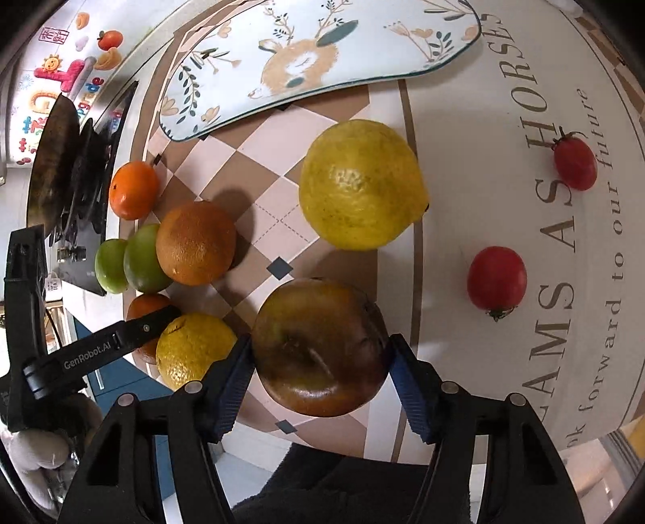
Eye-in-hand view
Q1. What's the z-distance of point (271, 256) from the camera (inches)?
A1. The range from the camera to point (271, 256) is 6.2 inches.

Q2. Checking: how far is point (486, 138) from my camera right now (inches)?
A2. Point (486, 138) lies at roughly 4.0 inches from the camera.

Q3. Has point (362, 107) got more than 8 inches of space between it and the camera? True or false?
A3. false

Q4. Need to know if point (520, 342) is further from the camera than point (222, 467). True or false?
A4. false

